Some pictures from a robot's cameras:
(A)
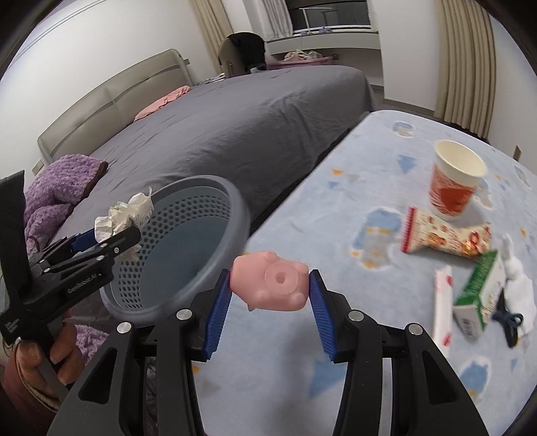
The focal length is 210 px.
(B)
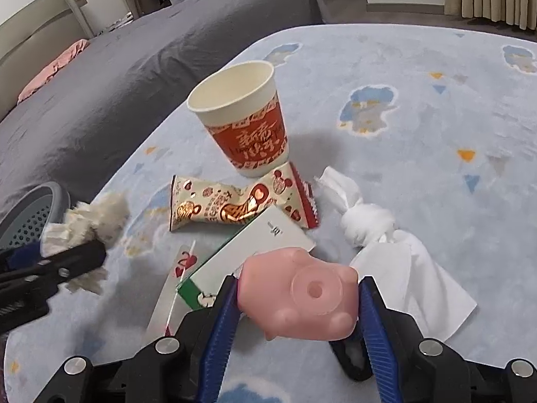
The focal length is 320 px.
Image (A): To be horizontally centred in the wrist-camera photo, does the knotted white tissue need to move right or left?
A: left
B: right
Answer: B
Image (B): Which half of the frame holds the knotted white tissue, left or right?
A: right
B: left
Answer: A
